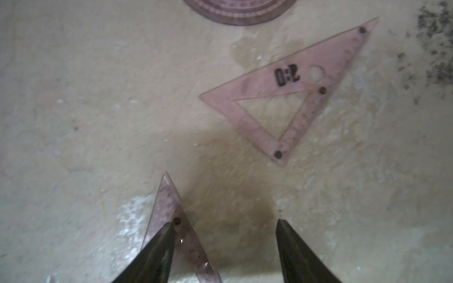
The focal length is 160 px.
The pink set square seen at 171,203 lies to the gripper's left.
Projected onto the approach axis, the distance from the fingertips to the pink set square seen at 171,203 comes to 0.9 centimeters.
